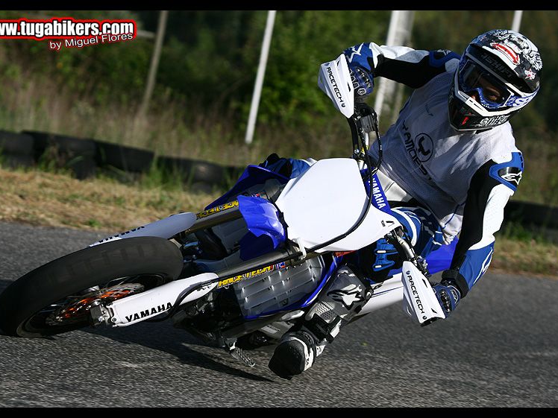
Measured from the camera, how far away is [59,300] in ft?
21.1

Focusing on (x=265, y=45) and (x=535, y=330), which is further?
(x=265, y=45)

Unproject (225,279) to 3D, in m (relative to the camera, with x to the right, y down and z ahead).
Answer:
(-0.24, 0.32, 6.97)

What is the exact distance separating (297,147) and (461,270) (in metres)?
18.3

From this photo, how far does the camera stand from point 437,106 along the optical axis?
28.0ft

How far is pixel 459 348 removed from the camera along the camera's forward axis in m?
10.9

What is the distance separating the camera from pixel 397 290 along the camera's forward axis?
8.36 metres

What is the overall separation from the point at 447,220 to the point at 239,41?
45400 mm

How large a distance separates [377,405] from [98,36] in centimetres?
1969

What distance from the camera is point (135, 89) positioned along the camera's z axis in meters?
42.1

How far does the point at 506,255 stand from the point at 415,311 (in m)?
10.5

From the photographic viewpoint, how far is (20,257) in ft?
35.6

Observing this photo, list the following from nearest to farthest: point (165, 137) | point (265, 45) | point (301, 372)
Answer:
point (301, 372), point (165, 137), point (265, 45)

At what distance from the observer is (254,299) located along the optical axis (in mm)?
7546

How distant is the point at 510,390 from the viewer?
9.40 meters

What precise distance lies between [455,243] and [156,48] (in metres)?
33.0

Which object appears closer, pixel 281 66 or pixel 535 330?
pixel 535 330

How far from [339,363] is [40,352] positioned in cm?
244

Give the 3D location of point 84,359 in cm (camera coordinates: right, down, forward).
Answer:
(-90, 70, 720)

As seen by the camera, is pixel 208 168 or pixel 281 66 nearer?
pixel 208 168

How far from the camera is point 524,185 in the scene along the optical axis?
24.2 meters

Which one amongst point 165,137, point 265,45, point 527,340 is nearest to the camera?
point 527,340

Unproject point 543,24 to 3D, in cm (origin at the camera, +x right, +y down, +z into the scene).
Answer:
(930, -651, 5495)
